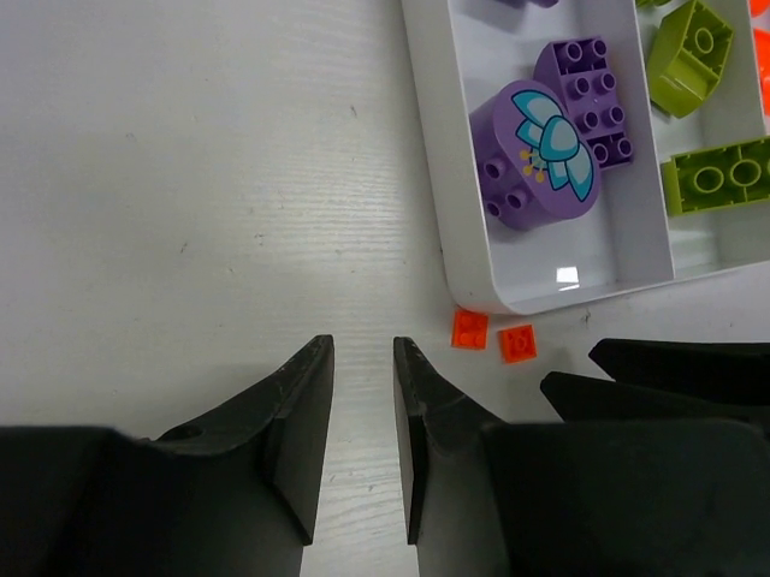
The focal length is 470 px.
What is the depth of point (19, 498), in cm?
3.1
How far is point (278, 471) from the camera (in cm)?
7.4
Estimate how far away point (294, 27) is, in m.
0.197
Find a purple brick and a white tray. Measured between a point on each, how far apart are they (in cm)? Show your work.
Purple brick: pixel (573, 66), depth ~ 22.5 cm
White tray: pixel (472, 47), depth ~ 22.3 cm
Difference across the image ~ 5.0 cm
Depth difference = 22.5 - 22.3 = 0.2 cm
Total distance = sqrt(difference across the image**2 + depth difference**2) = sqrt(5.0**2 + 0.2**2) = 5.0 cm
